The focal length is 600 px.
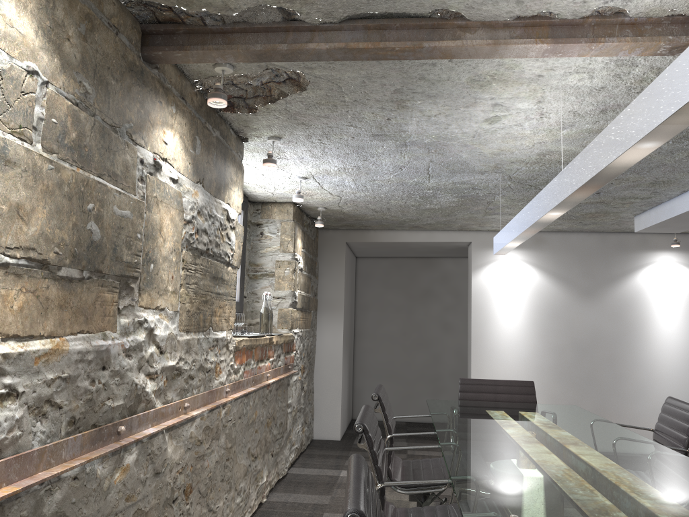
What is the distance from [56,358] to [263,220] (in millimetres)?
3433

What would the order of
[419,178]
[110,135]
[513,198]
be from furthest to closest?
1. [513,198]
2. [419,178]
3. [110,135]

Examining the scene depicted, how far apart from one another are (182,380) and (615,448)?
1.74m

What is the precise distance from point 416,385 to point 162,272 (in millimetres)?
5543

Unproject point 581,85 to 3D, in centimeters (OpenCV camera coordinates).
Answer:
(96, -70, 241)

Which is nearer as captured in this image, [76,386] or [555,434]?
[76,386]

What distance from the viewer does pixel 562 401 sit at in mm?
5832

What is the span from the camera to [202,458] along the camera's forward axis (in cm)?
266

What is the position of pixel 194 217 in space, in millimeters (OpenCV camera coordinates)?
(-626, -170, 2495)

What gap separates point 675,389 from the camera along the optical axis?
5.74 meters

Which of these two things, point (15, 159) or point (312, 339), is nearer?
point (15, 159)

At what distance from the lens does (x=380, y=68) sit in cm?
231

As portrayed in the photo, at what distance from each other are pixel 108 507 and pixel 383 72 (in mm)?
1806

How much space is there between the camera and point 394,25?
77.4 inches

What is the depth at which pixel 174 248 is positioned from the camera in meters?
2.33

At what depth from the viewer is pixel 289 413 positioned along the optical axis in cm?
467

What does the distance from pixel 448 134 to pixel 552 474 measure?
1787mm

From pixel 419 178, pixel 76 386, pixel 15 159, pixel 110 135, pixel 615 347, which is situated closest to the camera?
pixel 15 159

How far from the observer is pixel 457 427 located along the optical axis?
8.90 feet

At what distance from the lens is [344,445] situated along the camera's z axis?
574 centimetres

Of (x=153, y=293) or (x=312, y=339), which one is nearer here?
(x=153, y=293)

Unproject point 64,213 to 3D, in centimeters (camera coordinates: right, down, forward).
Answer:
(-73, -12, 156)

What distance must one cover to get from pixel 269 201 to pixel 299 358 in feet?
4.46
